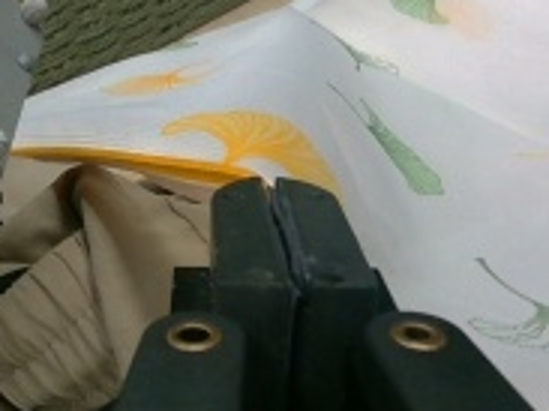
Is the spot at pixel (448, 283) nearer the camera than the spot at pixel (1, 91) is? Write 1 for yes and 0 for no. 0
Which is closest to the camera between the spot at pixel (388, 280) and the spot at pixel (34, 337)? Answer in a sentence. That would be the spot at pixel (34, 337).
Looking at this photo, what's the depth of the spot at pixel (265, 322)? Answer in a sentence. I'd say 9.9 centimeters.
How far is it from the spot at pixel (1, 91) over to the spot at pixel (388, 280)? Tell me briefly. Roughly 20.9 centimeters in a straight line.
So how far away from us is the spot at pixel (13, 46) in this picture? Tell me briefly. Approximately 10.1 centimeters.
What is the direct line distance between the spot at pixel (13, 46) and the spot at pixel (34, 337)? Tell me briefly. Estimated: 8.2 centimeters.
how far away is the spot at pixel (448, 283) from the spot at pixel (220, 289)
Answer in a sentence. They're about 19.3 centimeters apart.
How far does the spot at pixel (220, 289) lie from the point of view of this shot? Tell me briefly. Close to 9.8 centimeters.
